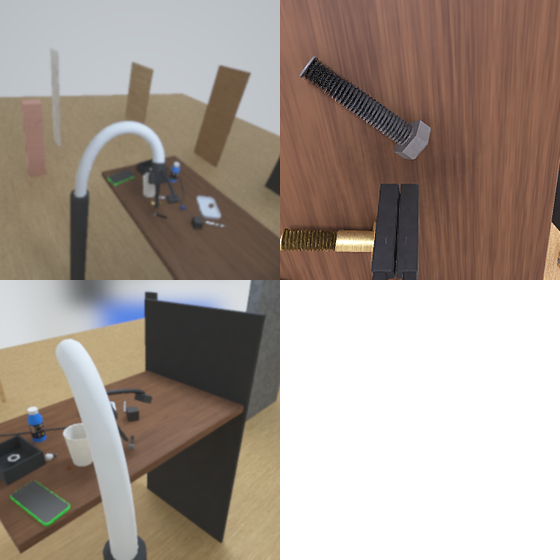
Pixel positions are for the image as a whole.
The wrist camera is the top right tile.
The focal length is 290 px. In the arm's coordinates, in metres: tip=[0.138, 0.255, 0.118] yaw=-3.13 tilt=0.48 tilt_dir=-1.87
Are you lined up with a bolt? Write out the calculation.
Bolt: pixel (370, 110)
Where the gripper would land: (394, 152)
Offset right in the image: about -0.011 m
Offset up in the image: about 0.029 m
Image right, in the arm's axes = (cos(yaw), sin(yaw)) = (cos(-3.13), sin(-3.13)) = (-1.000, -0.012)
Image up, in the arm's axes = (-sin(yaw), cos(yaw)) = (0.012, -1.000)
Move = offset right * image right + offset up * image up = -0.011 * (-1.000, -0.012) + 0.029 * (0.012, -1.000) = (0.011, -0.029) m
Target = tip + move = (0.138, 0.255) + (0.011, -0.029) = (0.149, 0.226) m
Length of the move = sqrt(0.011^2 + (-0.029)^2) = 0.031 m
Lined up (within 0.02 m)? 0.031 >= 0.02, so no
